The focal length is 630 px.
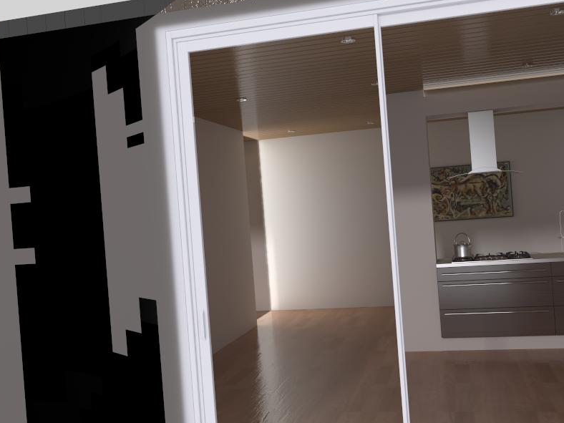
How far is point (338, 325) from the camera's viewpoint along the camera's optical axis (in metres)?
8.36

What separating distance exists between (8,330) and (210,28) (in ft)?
6.94

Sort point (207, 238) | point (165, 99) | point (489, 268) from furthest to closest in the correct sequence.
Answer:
point (207, 238) > point (489, 268) > point (165, 99)

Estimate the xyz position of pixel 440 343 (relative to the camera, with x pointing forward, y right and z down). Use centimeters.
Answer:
(651, 164, 137)

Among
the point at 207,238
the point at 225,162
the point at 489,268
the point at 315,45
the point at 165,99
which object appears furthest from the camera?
the point at 225,162

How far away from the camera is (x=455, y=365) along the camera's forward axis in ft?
19.4

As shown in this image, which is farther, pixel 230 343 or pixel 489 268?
pixel 230 343

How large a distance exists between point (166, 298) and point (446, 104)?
159 inches

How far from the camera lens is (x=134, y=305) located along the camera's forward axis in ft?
11.7

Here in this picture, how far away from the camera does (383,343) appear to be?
7087mm

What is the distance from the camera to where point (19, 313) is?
12.4 feet

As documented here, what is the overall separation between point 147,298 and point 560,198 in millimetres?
7140

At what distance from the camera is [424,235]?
6.53 meters

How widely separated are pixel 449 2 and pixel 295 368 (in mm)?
4160

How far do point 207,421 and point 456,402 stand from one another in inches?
87.2

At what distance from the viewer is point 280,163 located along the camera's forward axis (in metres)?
9.96

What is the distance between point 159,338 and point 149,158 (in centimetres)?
100

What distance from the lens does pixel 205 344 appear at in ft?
11.5

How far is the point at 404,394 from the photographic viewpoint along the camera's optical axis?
3230 millimetres

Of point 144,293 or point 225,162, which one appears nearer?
point 144,293

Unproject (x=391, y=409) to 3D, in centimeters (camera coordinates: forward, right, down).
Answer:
(480, 83, 151)

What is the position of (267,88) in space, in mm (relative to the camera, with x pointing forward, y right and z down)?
(5839, -135, -1131)
